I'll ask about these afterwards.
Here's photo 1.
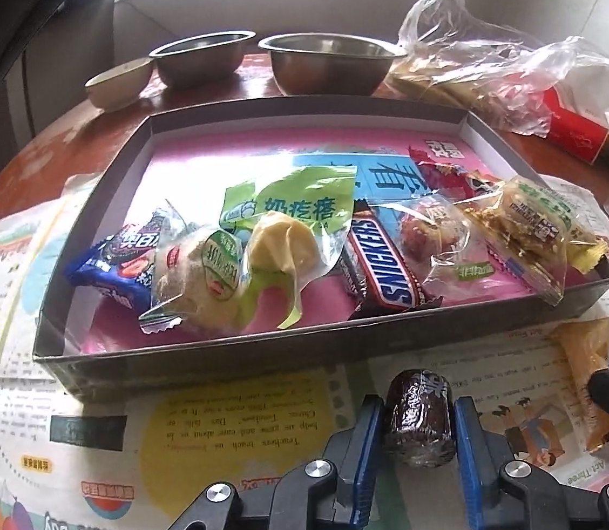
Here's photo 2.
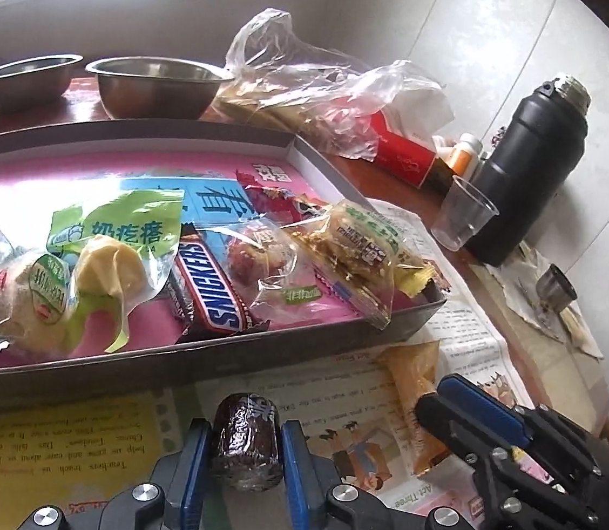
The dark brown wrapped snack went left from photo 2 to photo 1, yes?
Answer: no
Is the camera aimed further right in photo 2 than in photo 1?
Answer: yes
